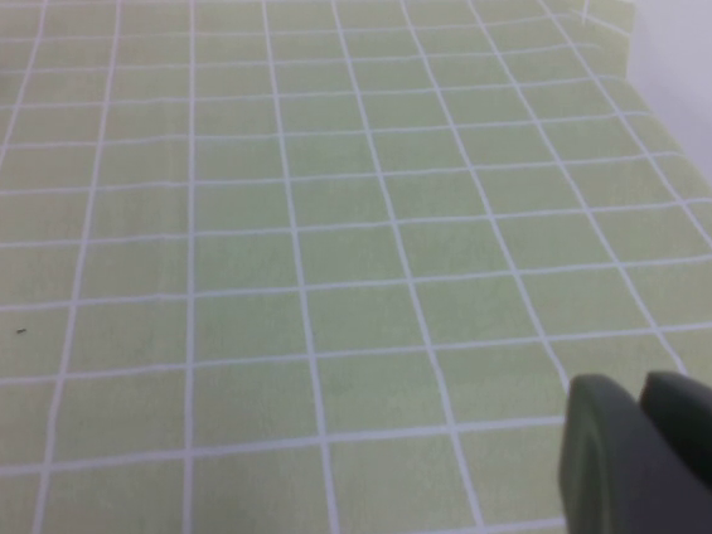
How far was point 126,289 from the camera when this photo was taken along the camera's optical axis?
338 millimetres

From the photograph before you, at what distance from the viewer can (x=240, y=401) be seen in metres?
0.297

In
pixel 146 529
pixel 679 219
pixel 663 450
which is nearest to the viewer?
pixel 663 450

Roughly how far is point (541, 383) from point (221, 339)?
13.4 cm

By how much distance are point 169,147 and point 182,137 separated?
0.011 meters

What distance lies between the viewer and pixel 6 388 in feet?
0.970

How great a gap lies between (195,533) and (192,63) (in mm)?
317

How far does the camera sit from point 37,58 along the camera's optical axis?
0.474m

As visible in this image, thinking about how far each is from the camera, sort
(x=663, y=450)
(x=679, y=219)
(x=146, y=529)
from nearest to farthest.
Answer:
(x=663, y=450) < (x=146, y=529) < (x=679, y=219)

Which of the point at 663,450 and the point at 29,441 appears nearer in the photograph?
the point at 663,450

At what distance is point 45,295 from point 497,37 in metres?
0.344

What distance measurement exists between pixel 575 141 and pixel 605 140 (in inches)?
0.70

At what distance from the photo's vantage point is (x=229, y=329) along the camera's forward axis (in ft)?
1.062

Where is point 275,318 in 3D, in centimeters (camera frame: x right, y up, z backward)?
(-3.5, -2.2, -33.0)

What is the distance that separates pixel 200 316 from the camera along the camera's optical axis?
0.328m

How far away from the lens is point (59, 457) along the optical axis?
274mm

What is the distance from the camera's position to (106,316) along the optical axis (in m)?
0.325

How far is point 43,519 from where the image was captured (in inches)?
10.10

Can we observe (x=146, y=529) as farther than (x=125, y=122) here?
No

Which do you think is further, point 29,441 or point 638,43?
point 638,43

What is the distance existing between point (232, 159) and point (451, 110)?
0.447 ft

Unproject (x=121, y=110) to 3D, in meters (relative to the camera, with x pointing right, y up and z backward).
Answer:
(-0.135, 0.091, -0.439)

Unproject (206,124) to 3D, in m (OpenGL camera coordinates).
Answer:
(-0.086, 0.082, -0.434)
